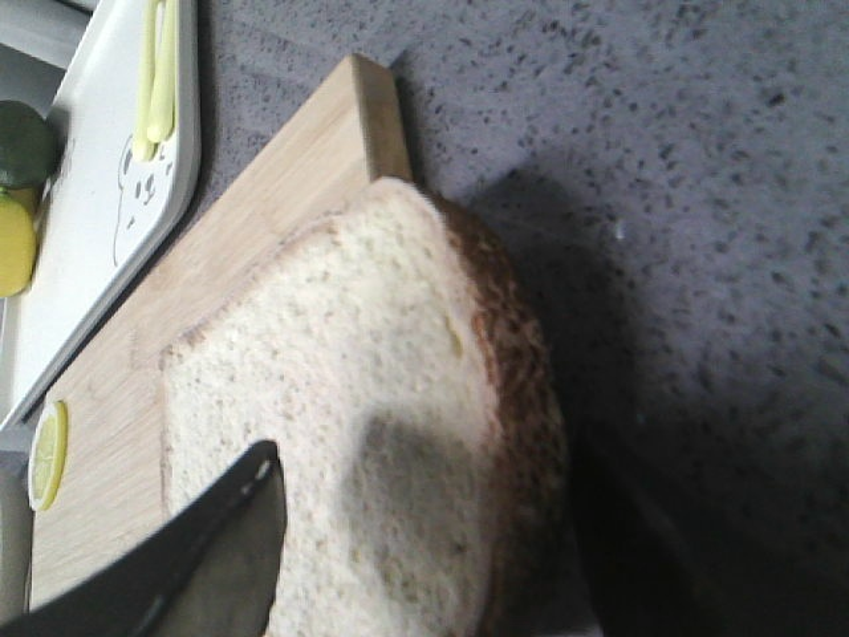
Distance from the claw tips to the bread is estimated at one inch.
